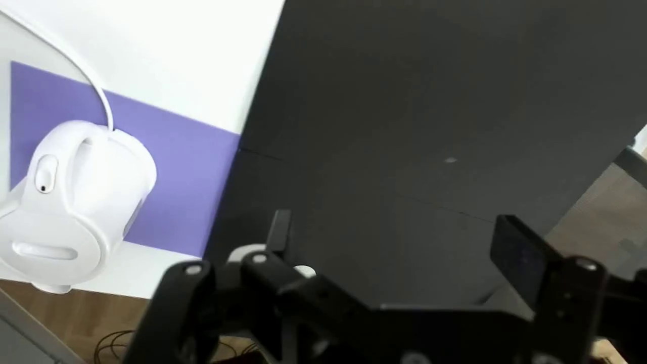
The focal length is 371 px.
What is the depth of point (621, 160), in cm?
67.7
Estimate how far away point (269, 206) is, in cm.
62.1
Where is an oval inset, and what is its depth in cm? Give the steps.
Position in the image: (45, 173)
Endpoints: (42, 192), (48, 154)
Size in pixels = √((48 − 42)² + (192 − 154)²) = 38 px
Actual size ≈ 3.8 cm
Depth = focal length × actual size / size in pixels = 371 × 3.8 / 38 = 37.1 cm
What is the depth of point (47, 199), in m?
0.375
